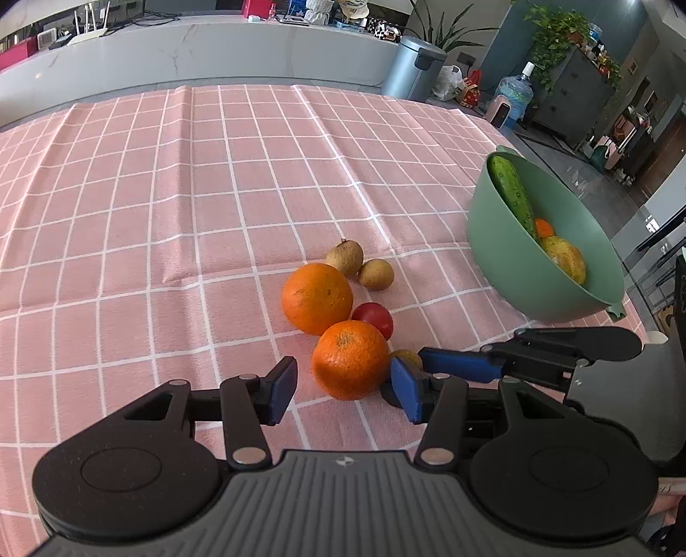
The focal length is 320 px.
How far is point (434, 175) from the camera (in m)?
0.362
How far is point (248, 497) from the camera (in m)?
0.048
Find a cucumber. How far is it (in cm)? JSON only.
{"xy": [503, 175], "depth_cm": 25.7}
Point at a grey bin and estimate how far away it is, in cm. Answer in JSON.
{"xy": [418, 62], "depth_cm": 118.8}
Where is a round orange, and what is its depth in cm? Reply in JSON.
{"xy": [315, 294], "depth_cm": 18.2}
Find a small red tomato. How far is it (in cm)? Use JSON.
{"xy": [370, 312], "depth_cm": 20.2}
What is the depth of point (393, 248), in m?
0.268
